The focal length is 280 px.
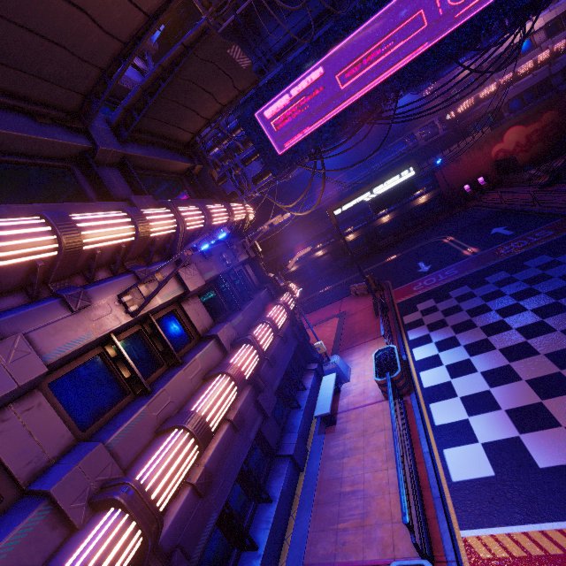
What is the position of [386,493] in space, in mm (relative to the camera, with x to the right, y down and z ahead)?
(2669, 5395, 7270)

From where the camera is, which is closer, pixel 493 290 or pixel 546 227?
pixel 493 290

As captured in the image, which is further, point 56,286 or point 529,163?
point 529,163

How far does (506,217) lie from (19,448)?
29.3m

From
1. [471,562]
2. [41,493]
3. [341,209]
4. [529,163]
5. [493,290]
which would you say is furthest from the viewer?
[529,163]

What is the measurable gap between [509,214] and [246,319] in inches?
936

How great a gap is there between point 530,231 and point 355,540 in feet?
65.2

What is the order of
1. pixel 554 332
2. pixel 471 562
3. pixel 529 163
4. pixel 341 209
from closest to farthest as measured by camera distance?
pixel 471 562, pixel 554 332, pixel 341 209, pixel 529 163

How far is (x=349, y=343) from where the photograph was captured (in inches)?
635

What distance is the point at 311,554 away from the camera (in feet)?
22.6

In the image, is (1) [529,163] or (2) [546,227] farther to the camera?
(1) [529,163]

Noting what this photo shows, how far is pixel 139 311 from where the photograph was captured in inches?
261

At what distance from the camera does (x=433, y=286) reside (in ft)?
58.2

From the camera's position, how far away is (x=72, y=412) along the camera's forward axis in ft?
17.8

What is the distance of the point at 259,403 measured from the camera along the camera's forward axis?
9.01m

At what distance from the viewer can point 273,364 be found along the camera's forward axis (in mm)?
10680

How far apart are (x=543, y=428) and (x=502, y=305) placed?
263 inches

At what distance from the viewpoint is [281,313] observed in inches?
450

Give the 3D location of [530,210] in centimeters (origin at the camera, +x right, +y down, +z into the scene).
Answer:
(1786, -527, 2045)

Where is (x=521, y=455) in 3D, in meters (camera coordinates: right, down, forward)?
(5.59, 4.03, 6.63)

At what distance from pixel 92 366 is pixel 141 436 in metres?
1.85

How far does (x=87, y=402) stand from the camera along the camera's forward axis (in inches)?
225

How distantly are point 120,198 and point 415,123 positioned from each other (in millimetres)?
40958
